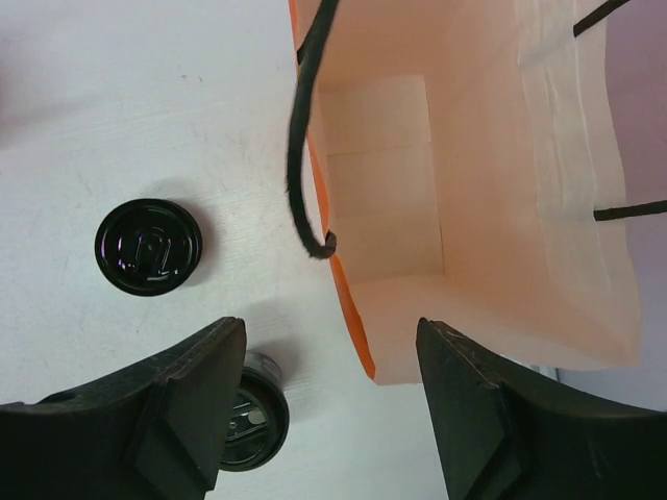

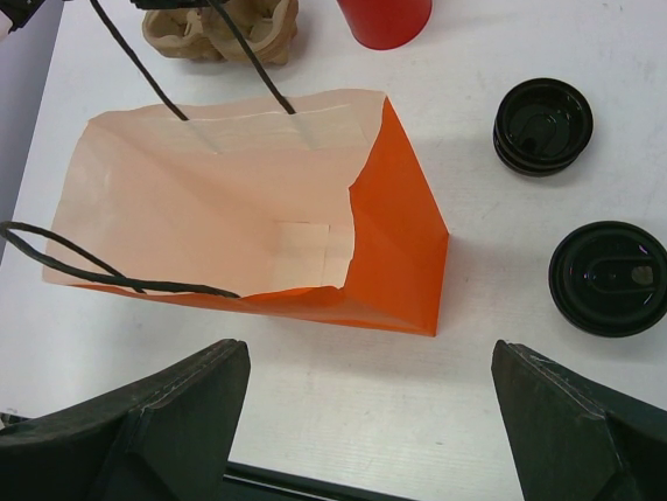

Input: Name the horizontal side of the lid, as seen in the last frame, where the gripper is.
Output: left
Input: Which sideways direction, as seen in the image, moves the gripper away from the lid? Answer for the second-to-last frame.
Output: right
